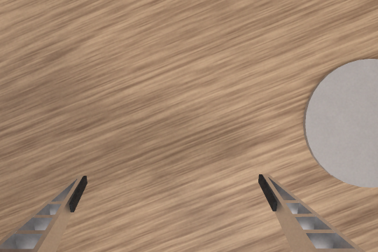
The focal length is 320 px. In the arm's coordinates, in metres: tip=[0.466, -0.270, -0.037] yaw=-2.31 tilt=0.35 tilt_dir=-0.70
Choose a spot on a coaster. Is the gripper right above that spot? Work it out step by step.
Coaster: pixel (350, 123)
Where the gripper would land: (173, 164)
Error right in the image ~ 0.118 m
Error up in the image ~ 0.028 m
Image right, in the arm's axes = (cos(yaw), sin(yaw)) = (cos(-2.31), sin(-2.31)) = (-0.674, -0.739)
Image up, in the arm's axes = (-sin(yaw), cos(yaw)) = (0.739, -0.674)
Move = error right * image right + error up * image up = 0.118 * (-0.674, -0.739) + 0.028 * (0.739, -0.674) = (-0.059, -0.106) m
Goal = tip + move = (0.466, -0.270) + (-0.059, -0.106) = (0.407, -0.376) m
Length of the move = sqrt((-0.059)**2 + (-0.106)**2) = 0.121 m
Lined up (within 0.02 m)? 0.121 >= 0.02, so no
